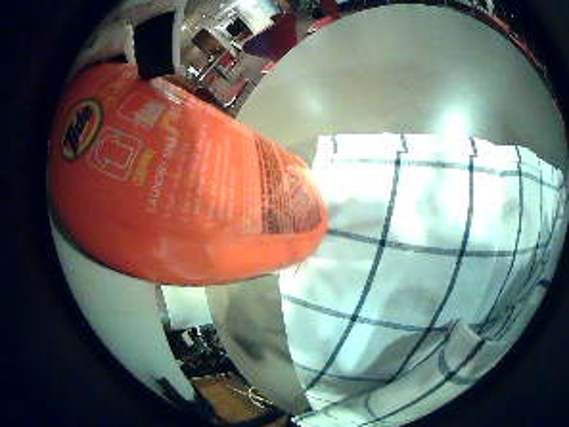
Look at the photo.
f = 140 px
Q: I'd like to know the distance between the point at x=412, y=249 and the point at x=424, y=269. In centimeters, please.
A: 1.6 cm
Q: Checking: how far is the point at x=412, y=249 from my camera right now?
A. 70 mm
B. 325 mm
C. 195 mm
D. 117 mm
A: A
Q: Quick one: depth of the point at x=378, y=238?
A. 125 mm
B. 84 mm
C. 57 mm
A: B
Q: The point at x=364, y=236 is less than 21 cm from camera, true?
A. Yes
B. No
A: A
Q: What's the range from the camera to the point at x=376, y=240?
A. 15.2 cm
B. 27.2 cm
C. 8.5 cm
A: C
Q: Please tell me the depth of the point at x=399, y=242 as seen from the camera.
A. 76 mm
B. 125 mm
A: A
